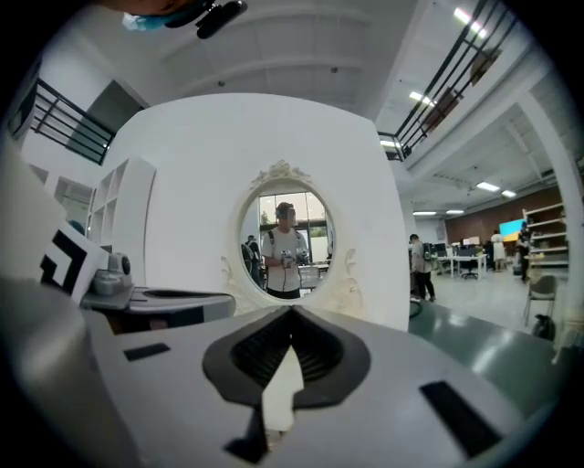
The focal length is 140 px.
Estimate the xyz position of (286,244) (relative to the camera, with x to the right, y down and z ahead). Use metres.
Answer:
(-0.037, 0.036, 0.660)

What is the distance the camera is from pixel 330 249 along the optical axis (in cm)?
61.8

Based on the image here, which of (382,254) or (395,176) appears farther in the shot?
(395,176)

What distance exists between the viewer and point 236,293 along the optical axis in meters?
0.599

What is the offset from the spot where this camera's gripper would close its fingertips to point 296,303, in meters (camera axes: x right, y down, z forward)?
(0.018, 0.241, 0.474)

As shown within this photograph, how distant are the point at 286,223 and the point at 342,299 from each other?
0.435 m

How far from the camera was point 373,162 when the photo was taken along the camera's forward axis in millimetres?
675

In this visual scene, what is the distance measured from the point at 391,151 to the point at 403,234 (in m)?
2.929

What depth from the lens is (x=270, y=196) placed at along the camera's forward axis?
0.663 metres

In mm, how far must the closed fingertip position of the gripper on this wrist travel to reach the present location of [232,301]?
72

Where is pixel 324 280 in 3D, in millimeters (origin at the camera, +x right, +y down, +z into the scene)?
(136, 191, 589)

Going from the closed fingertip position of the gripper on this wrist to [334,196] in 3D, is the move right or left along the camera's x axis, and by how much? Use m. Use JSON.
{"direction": "right", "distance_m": 0.198}

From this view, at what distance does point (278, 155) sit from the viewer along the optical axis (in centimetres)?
65.6

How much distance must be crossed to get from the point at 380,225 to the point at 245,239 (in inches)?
26.79

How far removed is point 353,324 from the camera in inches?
2.89

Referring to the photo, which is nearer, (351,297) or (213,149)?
(351,297)

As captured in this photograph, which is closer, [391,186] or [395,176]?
[391,186]

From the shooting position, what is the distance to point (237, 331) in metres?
0.063

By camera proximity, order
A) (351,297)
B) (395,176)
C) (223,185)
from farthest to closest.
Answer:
(395,176) → (223,185) → (351,297)

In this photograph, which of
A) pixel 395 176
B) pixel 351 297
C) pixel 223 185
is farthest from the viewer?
pixel 395 176

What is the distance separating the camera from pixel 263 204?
0.665 m

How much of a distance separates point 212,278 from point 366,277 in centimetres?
74.6

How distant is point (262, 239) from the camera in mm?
663

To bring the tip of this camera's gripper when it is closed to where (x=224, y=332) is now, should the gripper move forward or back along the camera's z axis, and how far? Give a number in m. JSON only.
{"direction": "back", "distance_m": 0.047}

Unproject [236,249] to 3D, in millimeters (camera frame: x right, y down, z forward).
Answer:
(-270, 57, 624)

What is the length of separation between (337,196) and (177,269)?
3.037ft

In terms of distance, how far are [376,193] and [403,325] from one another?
0.751 m
